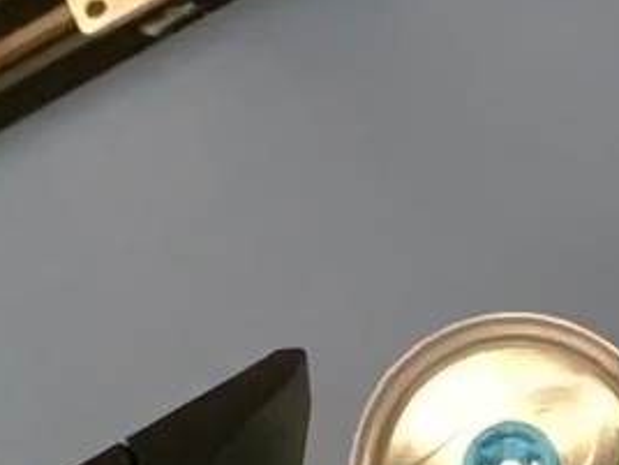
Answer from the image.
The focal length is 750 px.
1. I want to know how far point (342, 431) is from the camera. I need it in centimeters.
About 25.1 cm
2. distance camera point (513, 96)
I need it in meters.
About 0.284 m
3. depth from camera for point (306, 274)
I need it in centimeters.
About 28.3 cm
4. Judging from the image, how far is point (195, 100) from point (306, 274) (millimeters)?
About 96 mm
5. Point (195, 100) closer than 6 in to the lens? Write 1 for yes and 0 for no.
0
